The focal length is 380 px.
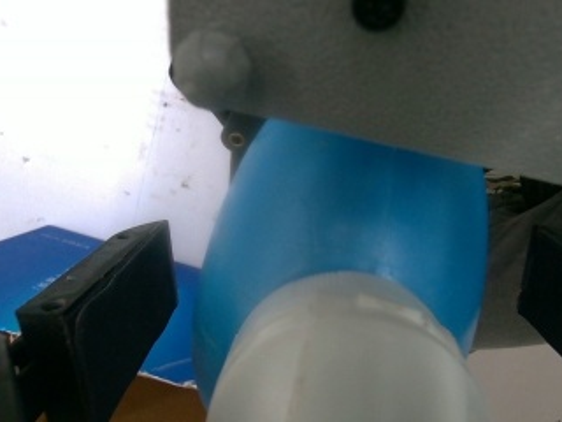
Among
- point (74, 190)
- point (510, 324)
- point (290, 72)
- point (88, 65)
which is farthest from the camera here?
point (510, 324)

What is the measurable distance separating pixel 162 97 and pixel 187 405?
282mm

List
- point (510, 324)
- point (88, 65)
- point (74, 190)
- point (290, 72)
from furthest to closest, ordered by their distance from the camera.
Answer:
point (510, 324), point (74, 190), point (88, 65), point (290, 72)

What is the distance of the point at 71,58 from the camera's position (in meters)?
0.359

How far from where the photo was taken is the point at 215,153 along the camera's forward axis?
1.203 ft

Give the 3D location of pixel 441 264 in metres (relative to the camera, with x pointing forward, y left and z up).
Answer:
(0.066, -0.029, -0.010)

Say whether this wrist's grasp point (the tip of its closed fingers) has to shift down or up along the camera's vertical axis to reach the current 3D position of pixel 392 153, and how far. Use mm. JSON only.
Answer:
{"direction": "up", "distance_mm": 18}

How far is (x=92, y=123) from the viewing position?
371mm

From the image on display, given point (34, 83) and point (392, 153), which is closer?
point (392, 153)

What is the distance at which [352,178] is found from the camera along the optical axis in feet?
0.212

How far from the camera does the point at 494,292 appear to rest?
0.442 metres

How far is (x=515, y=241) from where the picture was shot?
1.531 ft

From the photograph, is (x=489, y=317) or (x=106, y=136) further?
(x=489, y=317)

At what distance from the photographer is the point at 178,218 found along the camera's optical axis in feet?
1.264

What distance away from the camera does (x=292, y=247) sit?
65mm

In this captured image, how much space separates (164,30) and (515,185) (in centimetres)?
53.0

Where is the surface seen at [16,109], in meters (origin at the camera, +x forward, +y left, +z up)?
(0.375, 0.248, 0.095)

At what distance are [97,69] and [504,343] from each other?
1.795 feet

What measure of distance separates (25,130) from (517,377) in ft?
3.878

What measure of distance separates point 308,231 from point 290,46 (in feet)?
0.100

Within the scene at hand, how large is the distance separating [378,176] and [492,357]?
113.6 centimetres

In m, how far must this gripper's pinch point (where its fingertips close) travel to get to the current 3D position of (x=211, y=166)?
0.275

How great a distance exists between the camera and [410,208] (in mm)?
65

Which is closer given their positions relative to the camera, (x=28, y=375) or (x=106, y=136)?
(x=28, y=375)

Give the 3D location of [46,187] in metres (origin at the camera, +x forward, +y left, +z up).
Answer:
(0.390, 0.230, 0.023)

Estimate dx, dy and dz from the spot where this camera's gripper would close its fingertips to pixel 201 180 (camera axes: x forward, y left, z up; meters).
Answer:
(0.262, 0.094, 0.037)

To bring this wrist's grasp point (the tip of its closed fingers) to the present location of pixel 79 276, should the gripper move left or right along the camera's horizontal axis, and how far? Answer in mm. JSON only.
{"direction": "left", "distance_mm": 55}
